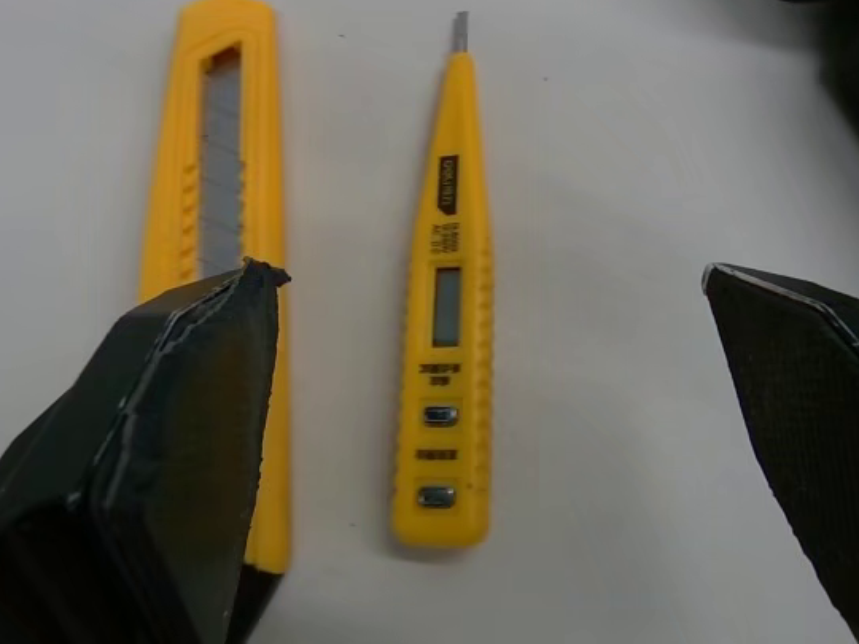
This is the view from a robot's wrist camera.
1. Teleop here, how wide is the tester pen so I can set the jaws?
1.8 cm, roughly.
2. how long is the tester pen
I'd put the tester pen at 11.8 cm.
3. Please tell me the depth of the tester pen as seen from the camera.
It's about 13.7 cm away.
